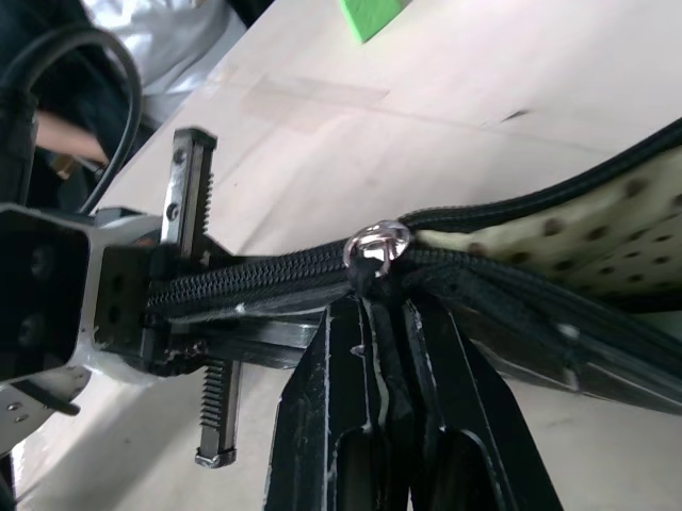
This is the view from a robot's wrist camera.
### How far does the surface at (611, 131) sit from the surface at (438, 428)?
roughly 20.9 centimeters

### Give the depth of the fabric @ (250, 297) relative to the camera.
roughly 11.3 centimeters

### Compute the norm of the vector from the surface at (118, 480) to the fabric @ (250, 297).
roughly 21.9 centimeters

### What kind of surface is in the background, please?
A pale, scuffed tabletop

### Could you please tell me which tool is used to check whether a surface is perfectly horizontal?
A spirit level

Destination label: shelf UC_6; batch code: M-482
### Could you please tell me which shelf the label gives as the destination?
Shelf UC_6

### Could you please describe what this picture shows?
Black gripper fingers hold the zipper pull of a partly open dark pouch with a spotted lining, while another robotic gripper holds the pouch's other end above a pale surface.

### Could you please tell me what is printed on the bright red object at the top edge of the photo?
The object at the top edge is bright green, not red, and no print is visible on it.

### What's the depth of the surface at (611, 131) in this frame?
roughly 20.5 centimeters

